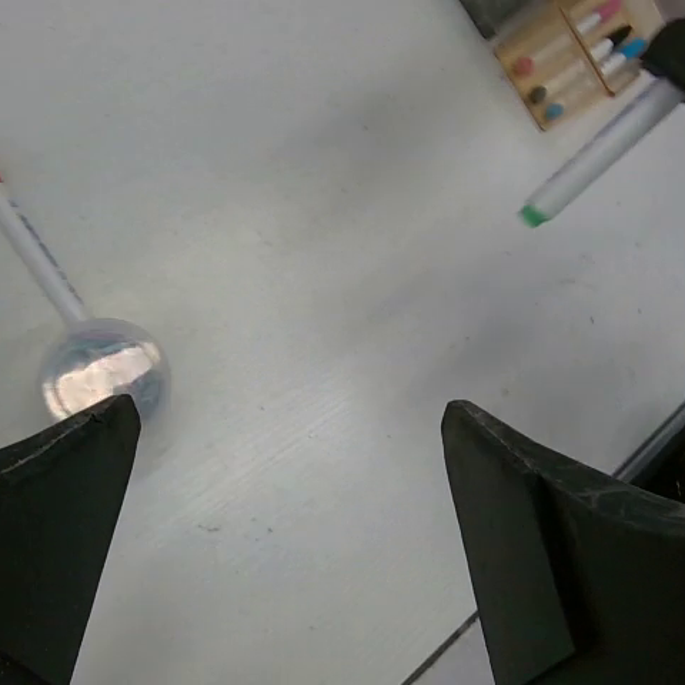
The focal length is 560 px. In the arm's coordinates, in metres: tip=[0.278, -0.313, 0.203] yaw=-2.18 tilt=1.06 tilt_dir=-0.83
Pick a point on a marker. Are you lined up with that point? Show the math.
Marker: pixel (523, 67)
Where the gripper would land if lowered straight down: (182, 418)
Gap right in the image ≈ 0.234 m
Gap up in the image ≈ 0.255 m
Image right, in the arm's axes = (cos(yaw), sin(yaw)) = (cos(-2.18), sin(-2.18)) = (-0.572, -0.820)
Image up, in the arm's axes = (-sin(yaw), cos(yaw)) = (0.820, -0.572)
Move = gap right · image right + gap up · image up = 0.234 · (-0.572, -0.820) + 0.255 · (0.820, -0.572) = (0.075, -0.338) m
Goal = tip + move = (0.278, -0.313) + (0.075, -0.338) = (0.353, -0.651) m
Distance to move = √(0.075² + (-0.338)²) = 0.346 m
Lined up (within 0.02 m)? 0.346 ≥ 0.02, so no
